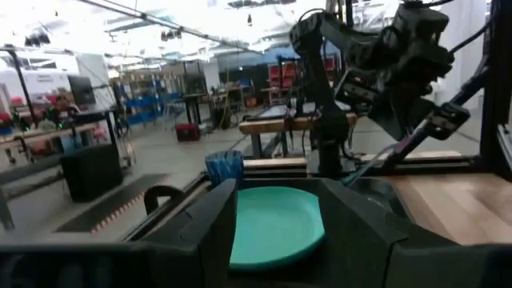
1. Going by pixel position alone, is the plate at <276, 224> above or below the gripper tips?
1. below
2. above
1
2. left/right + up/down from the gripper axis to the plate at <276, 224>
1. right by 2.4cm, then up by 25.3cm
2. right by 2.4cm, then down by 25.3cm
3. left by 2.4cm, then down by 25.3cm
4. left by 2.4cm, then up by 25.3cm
2
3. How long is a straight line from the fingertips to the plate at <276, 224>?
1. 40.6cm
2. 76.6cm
1
